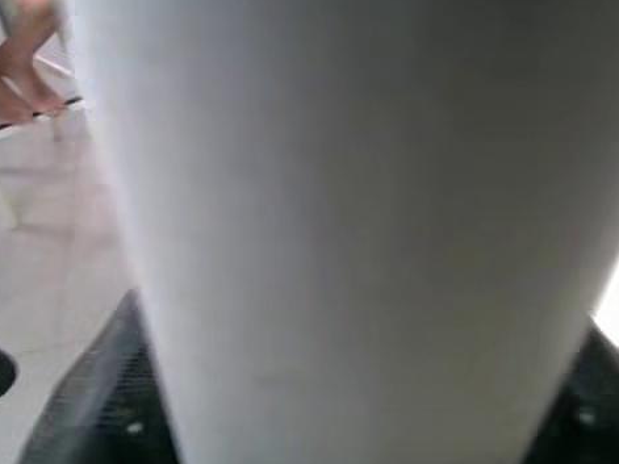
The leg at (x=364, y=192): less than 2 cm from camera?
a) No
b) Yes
a
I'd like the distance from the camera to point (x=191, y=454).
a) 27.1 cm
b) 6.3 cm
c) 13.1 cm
b
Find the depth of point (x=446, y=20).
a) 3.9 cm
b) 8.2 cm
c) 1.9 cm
a
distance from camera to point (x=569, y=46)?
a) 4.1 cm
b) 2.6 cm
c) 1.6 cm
a
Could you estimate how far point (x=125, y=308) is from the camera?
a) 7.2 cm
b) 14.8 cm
a
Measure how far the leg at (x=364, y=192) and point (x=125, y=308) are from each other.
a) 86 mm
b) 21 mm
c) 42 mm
c
